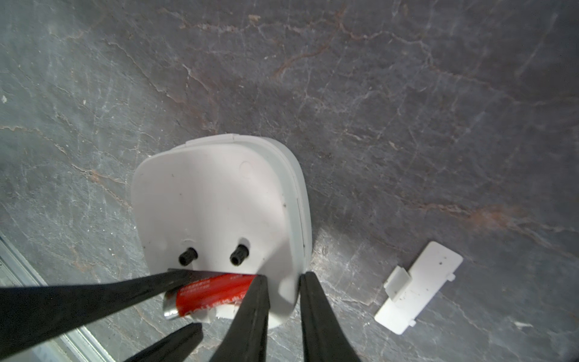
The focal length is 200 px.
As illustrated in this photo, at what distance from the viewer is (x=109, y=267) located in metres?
0.19

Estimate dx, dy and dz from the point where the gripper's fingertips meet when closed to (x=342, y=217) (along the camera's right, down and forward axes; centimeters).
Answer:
(3.3, -2.8, 2.4)

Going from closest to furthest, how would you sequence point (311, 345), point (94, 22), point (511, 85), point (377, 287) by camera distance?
point (311, 345) < point (511, 85) < point (377, 287) < point (94, 22)

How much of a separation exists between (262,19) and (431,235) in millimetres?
142

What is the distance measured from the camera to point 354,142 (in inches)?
4.30

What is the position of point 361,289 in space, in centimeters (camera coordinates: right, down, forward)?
(4.7, 6.5, 12.4)

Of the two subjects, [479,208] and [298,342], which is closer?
[479,208]

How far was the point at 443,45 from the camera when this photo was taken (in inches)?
3.57

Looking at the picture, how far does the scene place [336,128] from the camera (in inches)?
4.35

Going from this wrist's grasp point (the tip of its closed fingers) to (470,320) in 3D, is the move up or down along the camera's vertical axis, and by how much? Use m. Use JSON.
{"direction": "down", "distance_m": 0.023}

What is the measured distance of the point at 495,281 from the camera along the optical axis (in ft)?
0.34

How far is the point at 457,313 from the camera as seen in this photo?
111mm

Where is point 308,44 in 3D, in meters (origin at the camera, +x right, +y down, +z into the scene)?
(0.013, -0.064, 0.106)

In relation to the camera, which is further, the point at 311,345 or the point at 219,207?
the point at 219,207

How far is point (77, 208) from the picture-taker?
189 millimetres

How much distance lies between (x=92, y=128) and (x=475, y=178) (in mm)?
258

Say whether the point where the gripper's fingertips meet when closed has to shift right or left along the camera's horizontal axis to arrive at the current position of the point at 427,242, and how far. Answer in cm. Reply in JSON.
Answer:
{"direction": "right", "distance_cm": 7.6}

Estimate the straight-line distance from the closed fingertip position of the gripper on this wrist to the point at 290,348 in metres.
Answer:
0.09

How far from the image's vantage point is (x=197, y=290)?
0.311 feet

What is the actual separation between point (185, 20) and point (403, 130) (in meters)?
0.14

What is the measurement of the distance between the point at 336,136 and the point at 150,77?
13.1 cm

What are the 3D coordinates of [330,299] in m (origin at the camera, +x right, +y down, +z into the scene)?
(0.030, 0.075, 0.132)

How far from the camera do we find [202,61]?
0.411ft

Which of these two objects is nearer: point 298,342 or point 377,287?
point 377,287

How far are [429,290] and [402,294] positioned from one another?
0.01 m

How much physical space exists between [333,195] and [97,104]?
0.19 m

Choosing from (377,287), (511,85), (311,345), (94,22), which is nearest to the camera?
(311,345)
